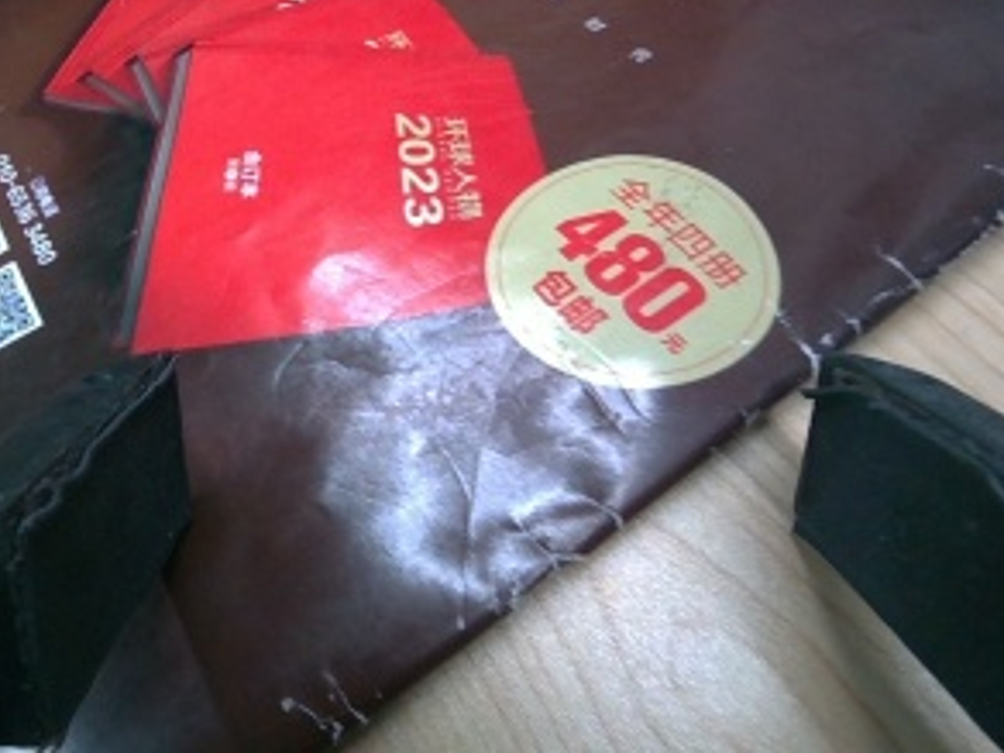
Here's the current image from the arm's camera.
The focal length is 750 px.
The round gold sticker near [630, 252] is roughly 4.3 centimetres across.
